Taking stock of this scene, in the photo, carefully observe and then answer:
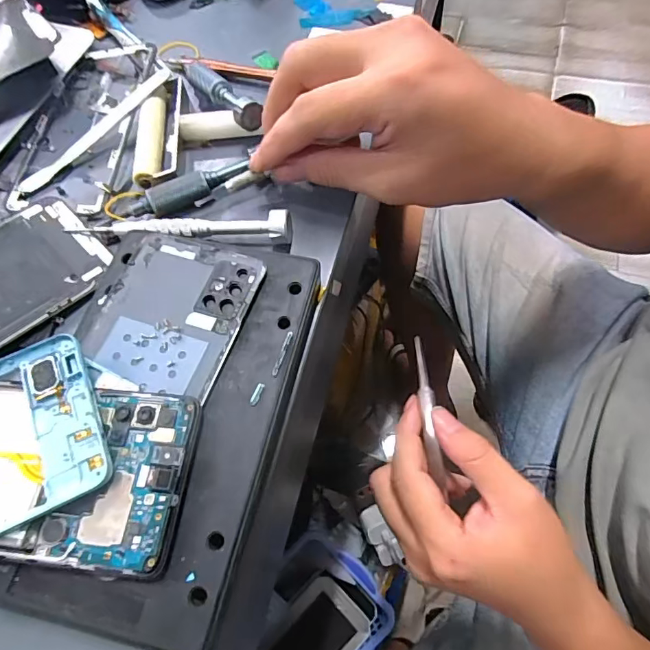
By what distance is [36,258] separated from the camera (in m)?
0.26

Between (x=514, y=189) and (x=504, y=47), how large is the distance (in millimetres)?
1453

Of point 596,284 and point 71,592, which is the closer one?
point 71,592

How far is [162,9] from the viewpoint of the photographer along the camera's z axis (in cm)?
37.5

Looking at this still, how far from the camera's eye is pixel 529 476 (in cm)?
41.1

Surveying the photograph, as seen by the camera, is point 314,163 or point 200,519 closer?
point 200,519

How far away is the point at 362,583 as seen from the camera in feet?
1.86

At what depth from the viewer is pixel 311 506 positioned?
0.66m

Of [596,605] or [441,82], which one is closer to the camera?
[441,82]

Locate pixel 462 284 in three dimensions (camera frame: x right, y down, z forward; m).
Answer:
(0.158, -0.045, 0.519)

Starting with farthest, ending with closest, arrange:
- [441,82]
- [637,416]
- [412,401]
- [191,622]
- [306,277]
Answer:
[637,416] > [412,401] > [306,277] > [441,82] > [191,622]

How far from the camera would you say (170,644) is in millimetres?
168

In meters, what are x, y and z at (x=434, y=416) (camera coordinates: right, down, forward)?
(0.068, 0.057, 0.279)

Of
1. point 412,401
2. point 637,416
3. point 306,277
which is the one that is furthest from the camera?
point 637,416

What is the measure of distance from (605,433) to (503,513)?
163 millimetres

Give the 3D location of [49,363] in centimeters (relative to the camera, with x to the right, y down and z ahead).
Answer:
(-12.1, 1.8, 20.8)

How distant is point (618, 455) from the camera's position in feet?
1.11

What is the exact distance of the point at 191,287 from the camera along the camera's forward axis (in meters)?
0.24

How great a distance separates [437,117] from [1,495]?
241mm

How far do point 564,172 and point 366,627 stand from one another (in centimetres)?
58.0

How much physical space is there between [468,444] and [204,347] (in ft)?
0.52

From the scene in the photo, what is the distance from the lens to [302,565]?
0.61 m

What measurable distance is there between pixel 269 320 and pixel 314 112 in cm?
10.1
